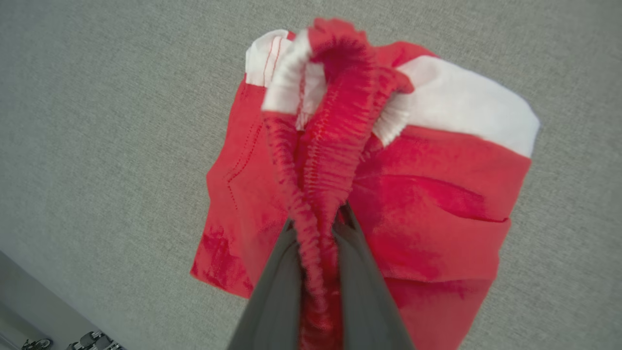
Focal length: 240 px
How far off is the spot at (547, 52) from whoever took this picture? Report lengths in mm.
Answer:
144 millimeters
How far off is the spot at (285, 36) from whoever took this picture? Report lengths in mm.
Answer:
154 millimeters
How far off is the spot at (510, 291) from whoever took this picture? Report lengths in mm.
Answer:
143 millimeters
